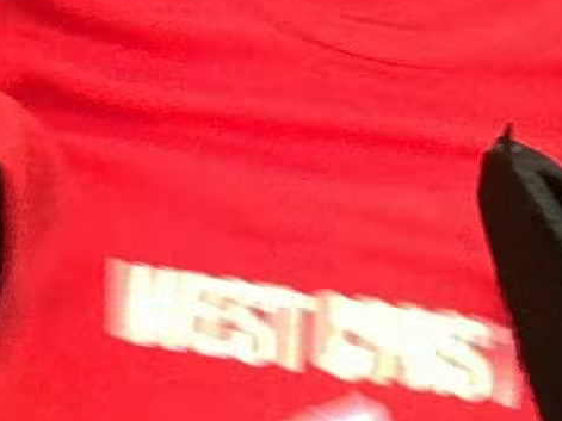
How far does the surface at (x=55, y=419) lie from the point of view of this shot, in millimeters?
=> around 234 millimeters
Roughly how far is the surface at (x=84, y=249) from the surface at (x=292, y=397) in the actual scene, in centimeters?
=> around 8 centimeters
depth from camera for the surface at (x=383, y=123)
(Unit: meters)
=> around 0.29 meters
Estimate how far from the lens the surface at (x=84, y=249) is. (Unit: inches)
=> around 10 inches
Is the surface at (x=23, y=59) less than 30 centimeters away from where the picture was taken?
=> yes
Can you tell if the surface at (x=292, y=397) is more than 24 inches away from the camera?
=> no
